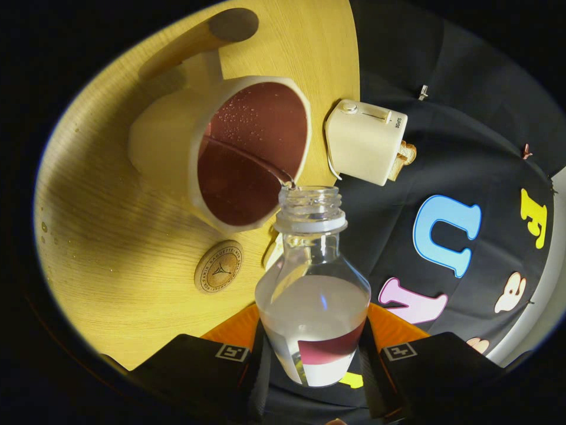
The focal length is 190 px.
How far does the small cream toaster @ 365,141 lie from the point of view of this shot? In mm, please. The distance from the camera to the small cream toaster @ 365,141 is 328 mm.
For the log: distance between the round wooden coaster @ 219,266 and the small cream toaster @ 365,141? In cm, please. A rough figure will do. The actual distance between the round wooden coaster @ 219,266 and the small cream toaster @ 365,141 is close to 35 cm.
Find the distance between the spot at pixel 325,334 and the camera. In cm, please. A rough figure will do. From the lens, the spot at pixel 325,334 is about 7 cm away.
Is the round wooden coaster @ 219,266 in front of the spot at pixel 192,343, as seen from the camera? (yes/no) No.
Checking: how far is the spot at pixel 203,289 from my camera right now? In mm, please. In camera coordinates, the spot at pixel 203,289 has a depth of 217 mm.
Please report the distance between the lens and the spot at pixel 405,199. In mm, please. From where the picture was taken, the spot at pixel 405,199 is about 598 mm away.
